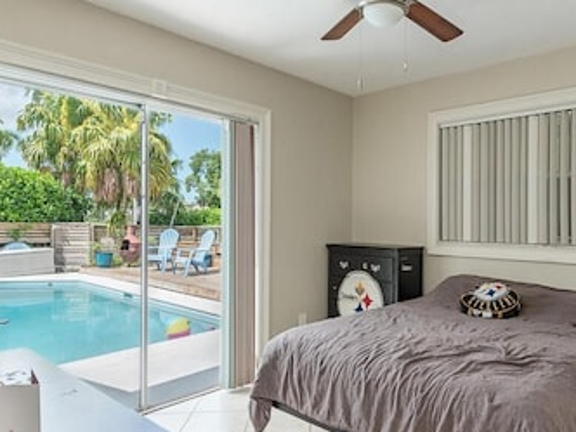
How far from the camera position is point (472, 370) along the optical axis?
1.81 meters

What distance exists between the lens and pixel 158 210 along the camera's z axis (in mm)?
3325

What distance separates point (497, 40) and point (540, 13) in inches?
16.3

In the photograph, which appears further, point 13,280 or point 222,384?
point 222,384

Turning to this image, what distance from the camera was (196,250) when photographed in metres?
3.90

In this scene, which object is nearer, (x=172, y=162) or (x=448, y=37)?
(x=448, y=37)

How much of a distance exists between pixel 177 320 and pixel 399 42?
3.29m

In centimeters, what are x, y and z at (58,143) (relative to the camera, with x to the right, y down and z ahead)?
(-141, -45, 314)

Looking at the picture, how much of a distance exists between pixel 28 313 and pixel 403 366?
128 inches

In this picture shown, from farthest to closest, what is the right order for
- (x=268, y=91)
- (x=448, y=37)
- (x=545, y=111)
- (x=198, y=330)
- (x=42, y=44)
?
(x=198, y=330) > (x=268, y=91) > (x=545, y=111) > (x=42, y=44) > (x=448, y=37)

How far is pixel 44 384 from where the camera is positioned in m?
1.54

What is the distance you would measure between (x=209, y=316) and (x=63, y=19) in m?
2.88

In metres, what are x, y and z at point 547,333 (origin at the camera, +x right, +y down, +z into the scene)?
(1.33, 0.61, 2.27)

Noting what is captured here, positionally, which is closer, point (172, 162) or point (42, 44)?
point (42, 44)

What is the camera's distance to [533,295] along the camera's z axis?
287 cm

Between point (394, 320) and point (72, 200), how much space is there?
2.20 meters

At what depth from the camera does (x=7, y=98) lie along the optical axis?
2731 mm

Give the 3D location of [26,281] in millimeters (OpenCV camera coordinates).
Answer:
(-1651, 427, 3241)

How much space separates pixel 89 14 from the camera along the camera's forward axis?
9.12 ft

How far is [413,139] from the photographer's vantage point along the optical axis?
153 inches

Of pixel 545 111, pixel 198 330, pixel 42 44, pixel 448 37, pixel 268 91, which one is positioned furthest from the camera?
pixel 198 330

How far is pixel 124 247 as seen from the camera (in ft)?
10.8

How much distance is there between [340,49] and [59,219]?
2.15 meters
